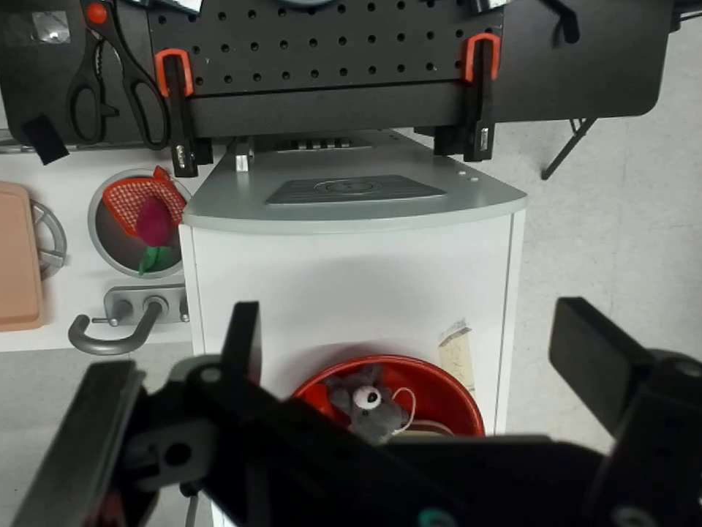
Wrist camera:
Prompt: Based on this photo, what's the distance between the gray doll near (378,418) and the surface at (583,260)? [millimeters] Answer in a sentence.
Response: In the real scene, the gray doll near (378,418) and the surface at (583,260) are separated by 1115 millimetres, point to point.

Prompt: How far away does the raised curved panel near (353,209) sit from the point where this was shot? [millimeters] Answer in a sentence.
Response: The range from the camera to the raised curved panel near (353,209) is 377 millimetres.

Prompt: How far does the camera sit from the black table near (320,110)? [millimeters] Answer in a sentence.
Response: From the lens, the black table near (320,110) is about 490 millimetres away.

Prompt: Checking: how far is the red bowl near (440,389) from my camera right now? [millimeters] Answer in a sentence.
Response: In camera coordinates, the red bowl near (440,389) has a depth of 412 millimetres.

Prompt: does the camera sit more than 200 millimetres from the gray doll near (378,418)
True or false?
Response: True.

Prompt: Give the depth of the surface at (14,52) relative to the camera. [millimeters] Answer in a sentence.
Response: In camera coordinates, the surface at (14,52) has a depth of 450 millimetres.

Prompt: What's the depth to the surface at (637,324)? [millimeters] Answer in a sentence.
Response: The surface at (637,324) appears at a camera distance of 1435 millimetres.

